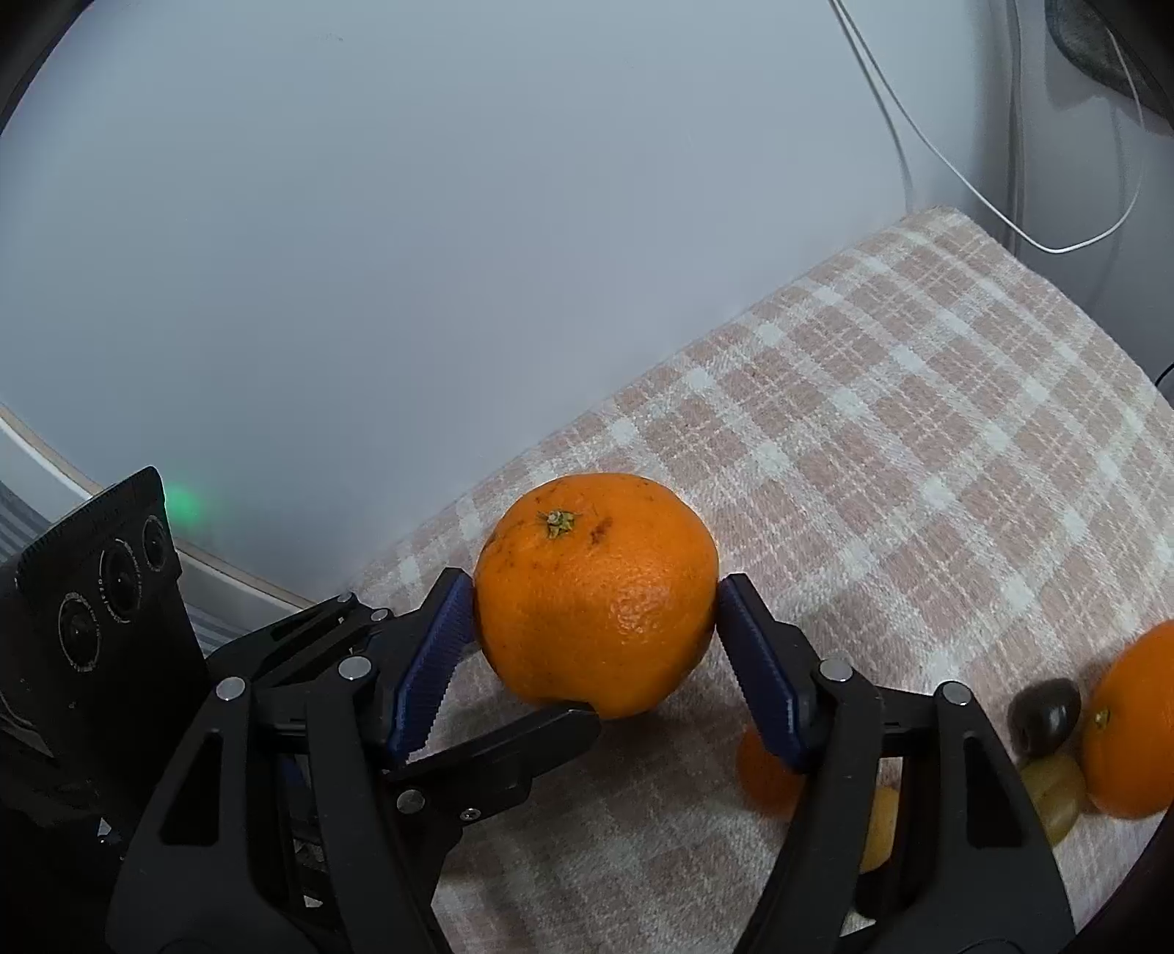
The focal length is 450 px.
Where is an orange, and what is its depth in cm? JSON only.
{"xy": [596, 574], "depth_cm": 9.9}
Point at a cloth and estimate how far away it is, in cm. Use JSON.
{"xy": [927, 459], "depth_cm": 12.9}
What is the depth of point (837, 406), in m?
0.154
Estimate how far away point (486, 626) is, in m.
0.110
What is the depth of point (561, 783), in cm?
12.2
